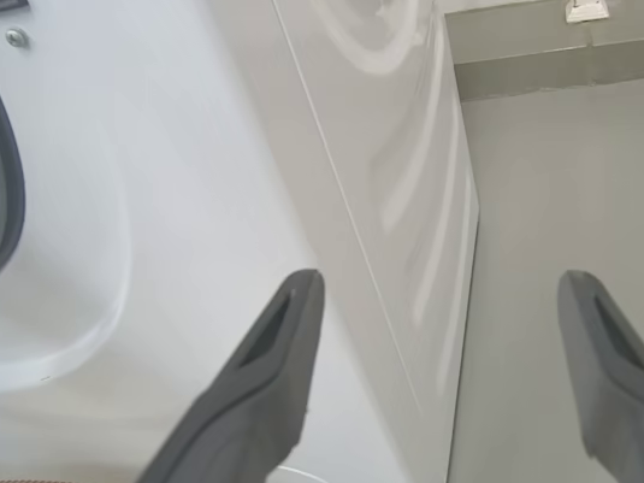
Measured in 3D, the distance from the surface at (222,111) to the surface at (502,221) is 55 cm.
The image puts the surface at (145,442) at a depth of 44 cm.
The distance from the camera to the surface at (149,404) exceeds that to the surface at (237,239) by 12 cm.
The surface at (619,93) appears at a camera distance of 84 cm.
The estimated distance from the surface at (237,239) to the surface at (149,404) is 17 cm.
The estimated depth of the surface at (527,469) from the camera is 48 cm.
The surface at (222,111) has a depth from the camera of 23 cm.
